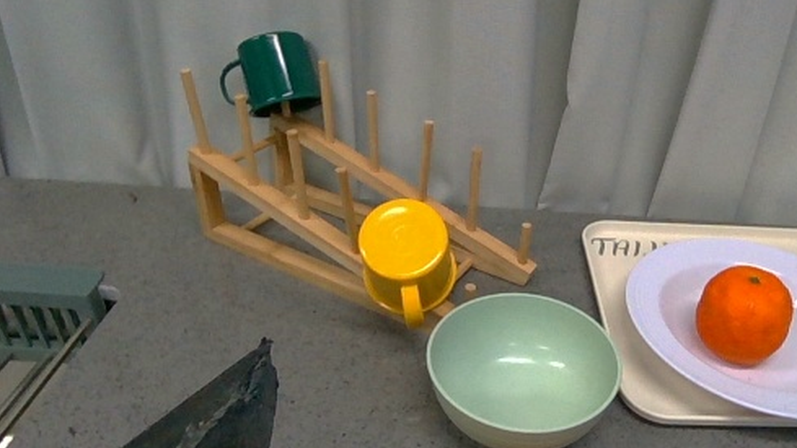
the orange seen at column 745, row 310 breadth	0.069m
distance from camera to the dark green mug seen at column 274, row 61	0.633m
